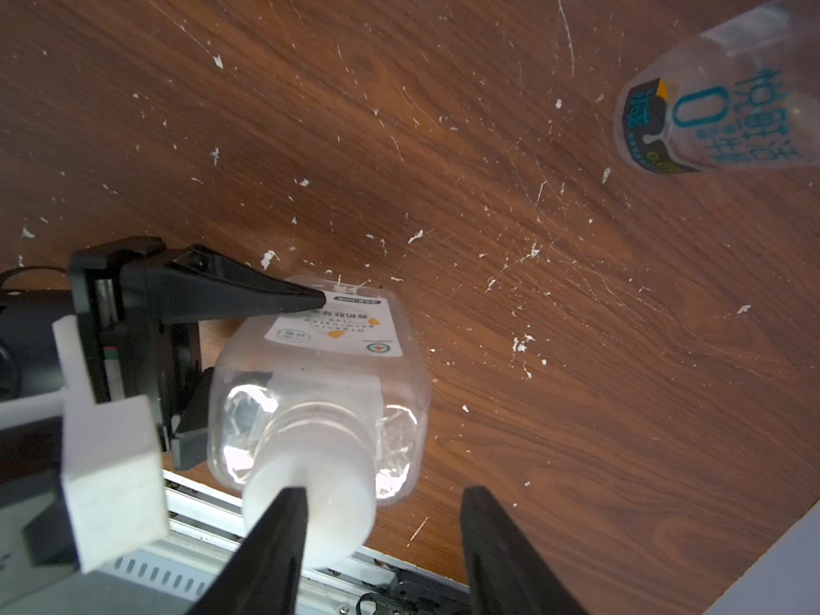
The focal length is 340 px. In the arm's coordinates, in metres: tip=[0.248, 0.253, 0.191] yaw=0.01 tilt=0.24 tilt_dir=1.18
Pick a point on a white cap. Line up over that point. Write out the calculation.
White cap: at (313, 455)
Spot straight below the gripper: (369, 486)
Error right in the image ≈ -0.016 m
Error up in the image ≈ 0.008 m
Image right, in the arm's axes = (cos(yaw), sin(yaw)) = (cos(0.01), sin(0.01)) = (1.000, 0.010)
Image up, in the arm's axes = (-sin(yaw), cos(yaw)) = (-0.010, 1.000)
Move = error right * image right + error up * image up = -0.016 * (1.000, 0.010) + 0.008 * (-0.010, 1.000) = (-0.016, 0.008) m
Goal = tip + move = (0.248, 0.253) + (-0.016, 0.008) = (0.232, 0.261) m
Distance to move = sqrt((-0.016)^2 + 0.008^2) = 0.018 m
Lined up before moving (within 0.02 m)? 0.018 < 0.02, so yes
